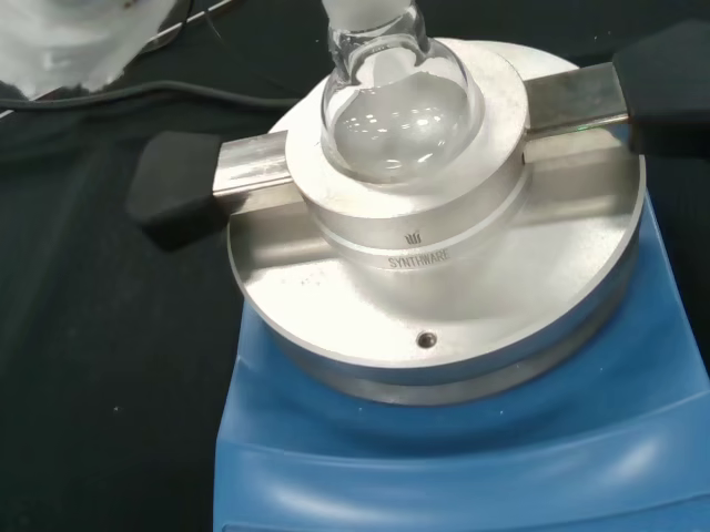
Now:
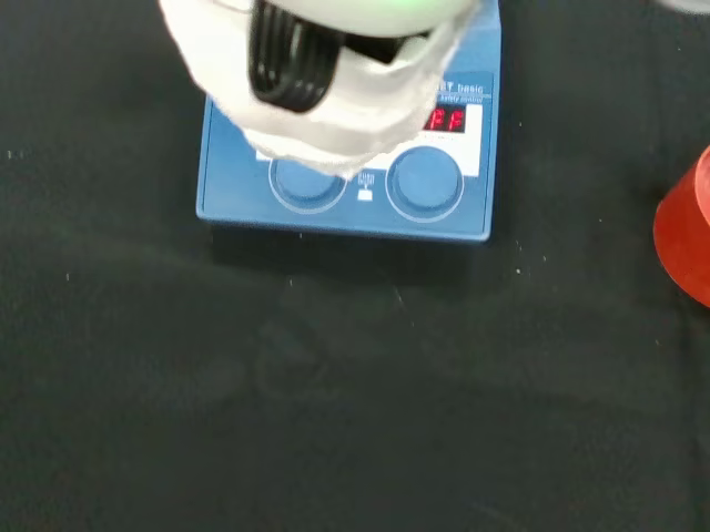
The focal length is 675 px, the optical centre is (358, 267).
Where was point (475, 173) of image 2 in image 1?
out of view
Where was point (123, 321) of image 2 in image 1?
out of view
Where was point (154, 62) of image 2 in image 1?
[172, 490]
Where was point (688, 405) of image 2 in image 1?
out of view
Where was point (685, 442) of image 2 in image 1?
out of view
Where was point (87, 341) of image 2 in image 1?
out of view
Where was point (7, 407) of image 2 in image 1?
out of view
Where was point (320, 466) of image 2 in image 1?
out of view
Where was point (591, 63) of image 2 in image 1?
out of view
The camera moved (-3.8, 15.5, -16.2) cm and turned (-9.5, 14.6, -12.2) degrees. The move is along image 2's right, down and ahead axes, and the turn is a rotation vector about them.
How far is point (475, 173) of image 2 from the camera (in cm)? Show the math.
In image 1: out of view, so can't triangulate
Depth ~ 36.8 cm
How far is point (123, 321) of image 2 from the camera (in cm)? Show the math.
In image 1: out of view, so can't triangulate
Depth ~ 36.0 cm
